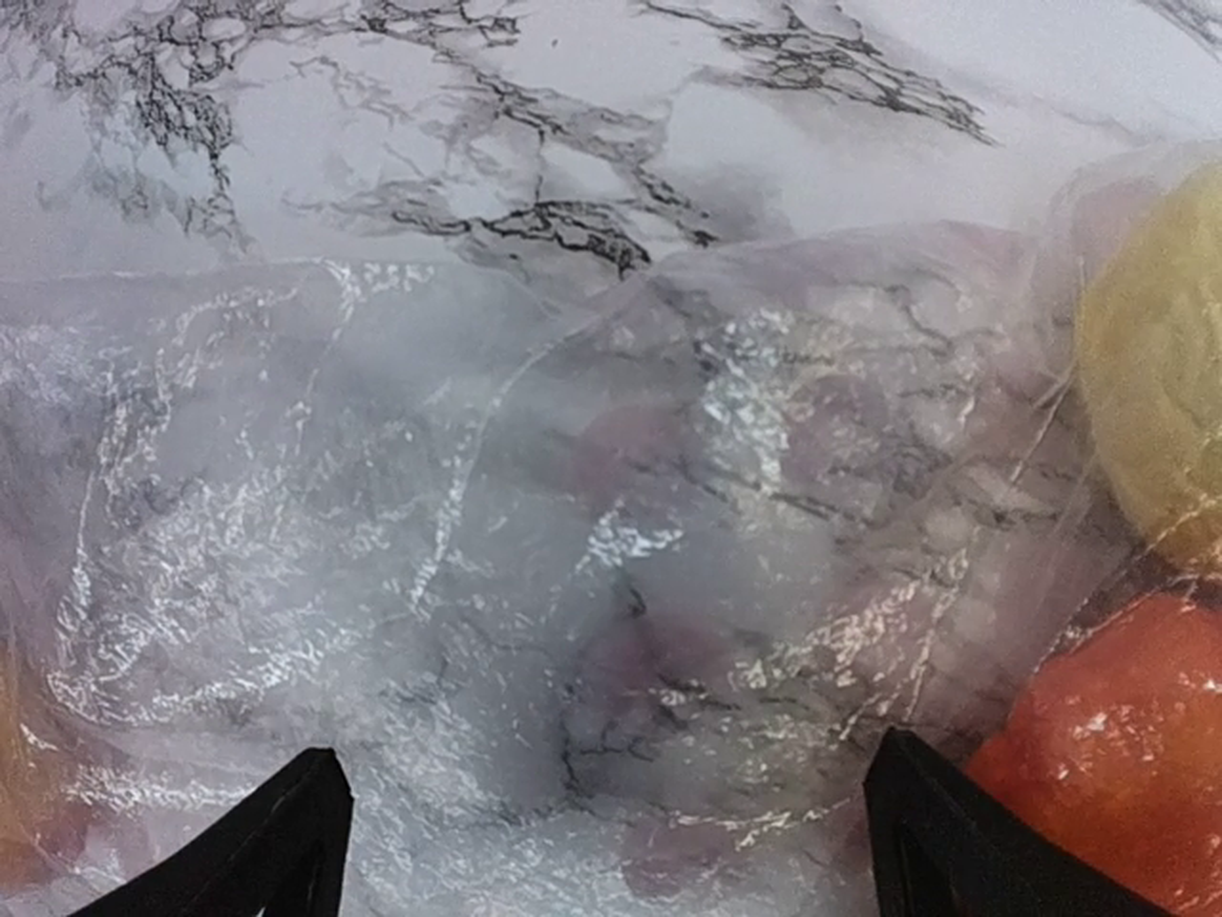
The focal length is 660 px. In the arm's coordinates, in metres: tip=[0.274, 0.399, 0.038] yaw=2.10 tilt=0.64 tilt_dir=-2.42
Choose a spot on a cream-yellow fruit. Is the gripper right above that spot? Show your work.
Cream-yellow fruit: pixel (1148, 339)
Where the gripper would land: (628, 738)
Error right in the picture ≈ 0.124 m
Error up in the picture ≈ 0.080 m
Picture right, in the arm's axes = (cos(yaw), sin(yaw)) = (cos(2.10), sin(2.10)) = (-0.505, 0.863)
Picture up, in the arm's axes = (-sin(yaw), cos(yaw)) = (-0.863, -0.505)
Move = error right · picture right + error up · picture up = 0.124 · (-0.505, 0.863) + 0.080 · (-0.863, -0.505) = (-0.132, 0.067) m
Goal = tip + move = (0.274, 0.399) + (-0.132, 0.067) = (0.142, 0.466) m
Length of the move = √((-0.132)² + 0.067²) = 0.148 m
Lined up (within 0.02 m)? 0.148 ≥ 0.02, so no
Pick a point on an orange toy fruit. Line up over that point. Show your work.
Orange toy fruit: pixel (1104, 759)
Where the gripper would land: (628, 738)
Error right in the picture ≈ 0.074 m
Error up in the picture ≈ 0.002 m
Picture right, in the arm's axes = (cos(yaw), sin(yaw)) = (cos(2.10), sin(2.10)) = (-0.505, 0.863)
Picture up, in the arm's axes = (-sin(yaw), cos(yaw)) = (-0.863, -0.505)
Move = error right · picture right + error up · picture up = 0.074 · (-0.505, 0.863) + 0.002 · (-0.863, -0.505) = (-0.039, 0.063) m
Goal = tip + move = (0.274, 0.399) + (-0.039, 0.063) = (0.235, 0.462) m
Length of the move = √((-0.039)² + 0.063²) = 0.074 m
Lined up to begin with (within 0.02 m)? 0.074 ≥ 0.02, so no
